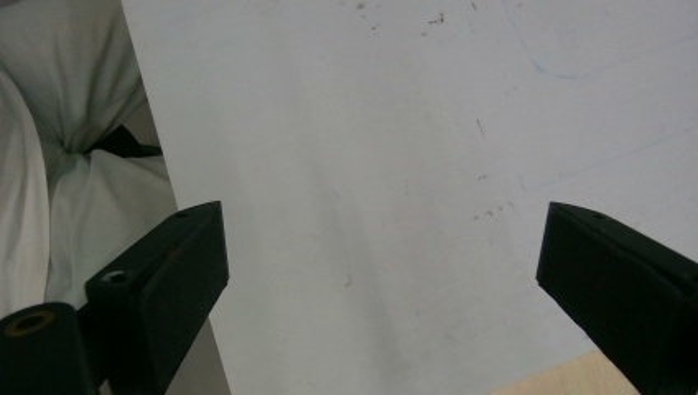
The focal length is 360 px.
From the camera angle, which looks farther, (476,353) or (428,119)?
(428,119)

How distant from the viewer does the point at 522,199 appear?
10.72 inches

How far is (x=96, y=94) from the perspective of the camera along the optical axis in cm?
44.7

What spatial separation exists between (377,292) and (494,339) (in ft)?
0.296

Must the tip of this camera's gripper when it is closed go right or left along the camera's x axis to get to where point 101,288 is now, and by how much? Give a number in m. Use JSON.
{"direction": "left", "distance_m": 0.050}

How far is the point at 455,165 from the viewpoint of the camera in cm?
27.5

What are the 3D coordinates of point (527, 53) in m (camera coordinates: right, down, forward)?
(0.147, -0.118, 0.292)

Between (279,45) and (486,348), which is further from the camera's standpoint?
(279,45)

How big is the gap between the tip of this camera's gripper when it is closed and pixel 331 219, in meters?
0.154

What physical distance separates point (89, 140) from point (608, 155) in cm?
58.9

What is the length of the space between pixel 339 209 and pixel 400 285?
2.77 inches

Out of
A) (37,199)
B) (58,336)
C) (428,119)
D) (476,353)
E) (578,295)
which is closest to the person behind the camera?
(58,336)

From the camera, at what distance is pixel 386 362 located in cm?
25.0

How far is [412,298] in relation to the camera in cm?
25.7

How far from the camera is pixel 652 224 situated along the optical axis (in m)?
0.273

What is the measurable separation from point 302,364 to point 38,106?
0.434m

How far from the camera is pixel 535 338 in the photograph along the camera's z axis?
10.09 inches

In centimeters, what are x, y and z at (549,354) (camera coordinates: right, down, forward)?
(14.4, 11.3, 25.5)

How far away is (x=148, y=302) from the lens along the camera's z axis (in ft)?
0.203

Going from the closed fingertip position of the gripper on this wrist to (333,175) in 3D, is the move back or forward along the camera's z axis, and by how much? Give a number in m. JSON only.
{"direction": "forward", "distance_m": 0.157}

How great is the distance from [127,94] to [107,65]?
43 millimetres

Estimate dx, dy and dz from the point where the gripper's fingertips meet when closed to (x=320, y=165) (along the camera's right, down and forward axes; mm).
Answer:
(-30, -30, 158)

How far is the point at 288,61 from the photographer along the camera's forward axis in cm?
28.3

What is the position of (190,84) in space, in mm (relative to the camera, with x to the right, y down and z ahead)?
(-123, -87, 277)

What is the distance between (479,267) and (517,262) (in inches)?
1.15

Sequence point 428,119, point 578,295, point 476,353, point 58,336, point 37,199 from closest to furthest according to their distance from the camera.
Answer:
point 58,336
point 578,295
point 476,353
point 428,119
point 37,199

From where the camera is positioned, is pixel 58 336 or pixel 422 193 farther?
pixel 422 193
